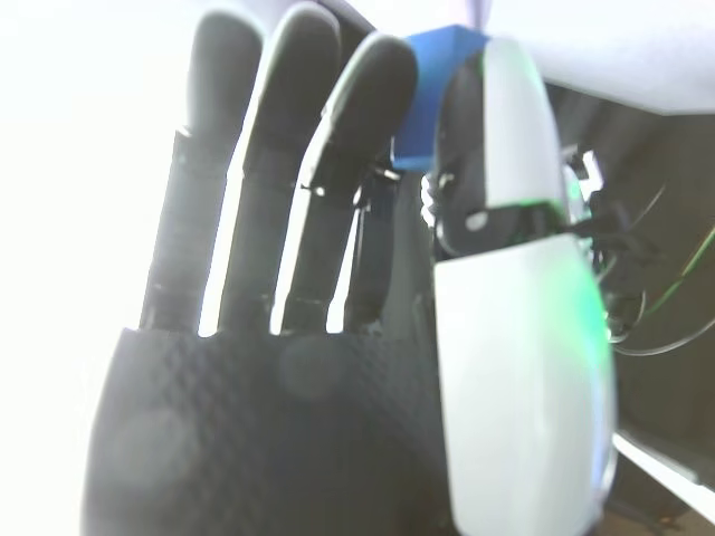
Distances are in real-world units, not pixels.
- need distance the spot at pixel x=608, y=156 to the spot at pixel x=616, y=135
- 0.05 m
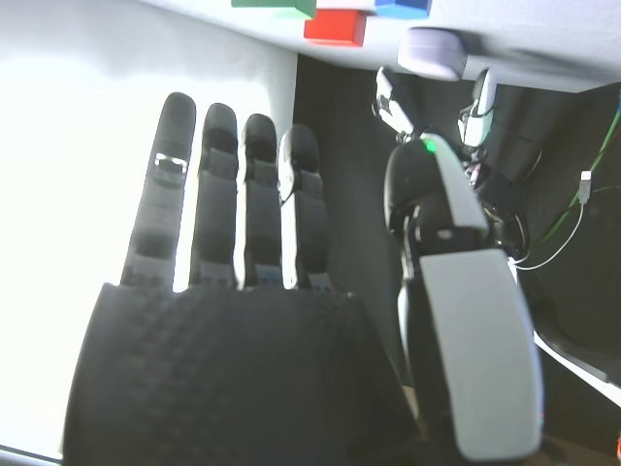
- need distance the spot at pixel x=550, y=202 to the spot at pixel x=571, y=172
- 0.09 m
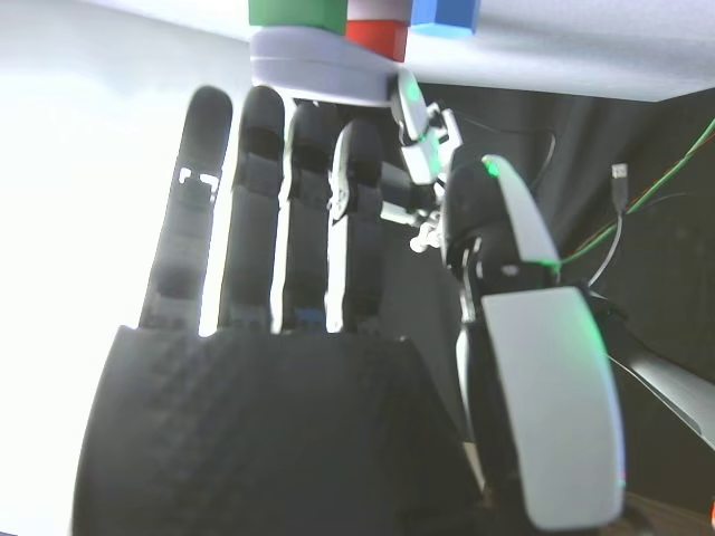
- need distance the spot at pixel x=690, y=249 to the spot at pixel x=113, y=182
- 1.20 m
